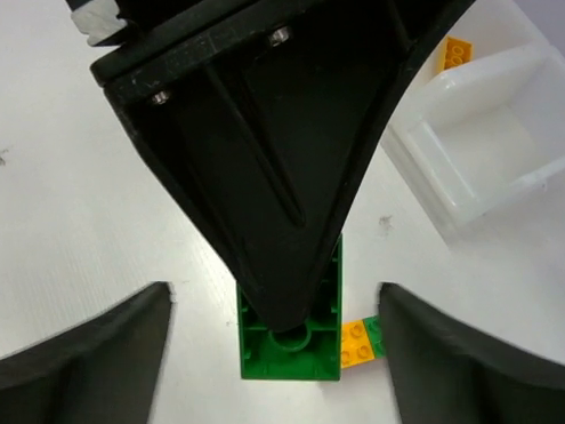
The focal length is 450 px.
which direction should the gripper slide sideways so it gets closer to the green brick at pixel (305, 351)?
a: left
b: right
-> b
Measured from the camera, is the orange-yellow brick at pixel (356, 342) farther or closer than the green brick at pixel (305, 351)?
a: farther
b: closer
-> a
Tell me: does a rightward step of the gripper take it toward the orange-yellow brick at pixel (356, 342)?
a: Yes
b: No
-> a
